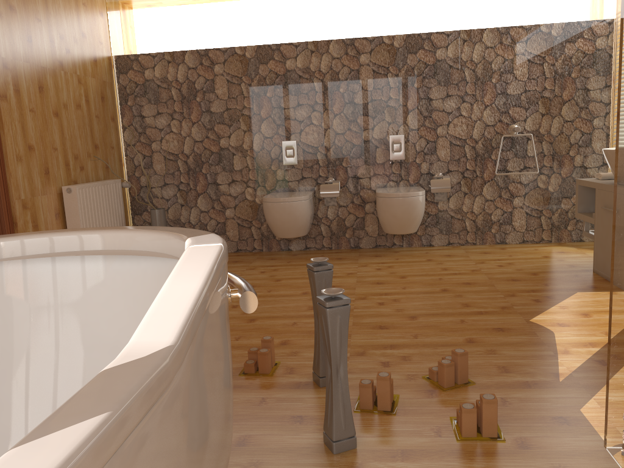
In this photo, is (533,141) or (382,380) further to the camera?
(533,141)

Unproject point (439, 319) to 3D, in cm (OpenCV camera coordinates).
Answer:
(64, 43, 270)

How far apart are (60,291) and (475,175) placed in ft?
11.7

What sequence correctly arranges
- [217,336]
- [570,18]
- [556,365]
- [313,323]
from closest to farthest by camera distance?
1. [217,336]
2. [556,365]
3. [313,323]
4. [570,18]

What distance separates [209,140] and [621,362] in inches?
146

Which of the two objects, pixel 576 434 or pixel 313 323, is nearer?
pixel 576 434

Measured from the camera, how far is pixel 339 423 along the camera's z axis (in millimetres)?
1569

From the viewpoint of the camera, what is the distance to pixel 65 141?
3.79 metres

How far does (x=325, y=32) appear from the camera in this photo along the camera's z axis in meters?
4.30

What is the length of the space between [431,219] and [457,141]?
659 millimetres

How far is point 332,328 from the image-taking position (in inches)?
59.8

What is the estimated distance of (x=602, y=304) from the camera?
2.79 meters

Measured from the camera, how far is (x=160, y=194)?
15.3ft

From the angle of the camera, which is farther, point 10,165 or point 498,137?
point 498,137

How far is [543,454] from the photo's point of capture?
1516 mm

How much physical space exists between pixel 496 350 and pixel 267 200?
89.0 inches

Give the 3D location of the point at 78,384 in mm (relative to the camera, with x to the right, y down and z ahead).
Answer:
(-626, 405, 1452)

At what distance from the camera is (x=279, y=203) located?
4.05 metres

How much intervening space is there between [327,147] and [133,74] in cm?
174

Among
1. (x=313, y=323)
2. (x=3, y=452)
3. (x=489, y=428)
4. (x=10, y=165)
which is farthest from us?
(x=10, y=165)

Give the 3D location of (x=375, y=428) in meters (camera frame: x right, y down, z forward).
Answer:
(0.20, 0.61, 1.70)

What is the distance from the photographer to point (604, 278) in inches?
129

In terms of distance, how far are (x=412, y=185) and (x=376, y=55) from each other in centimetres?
108
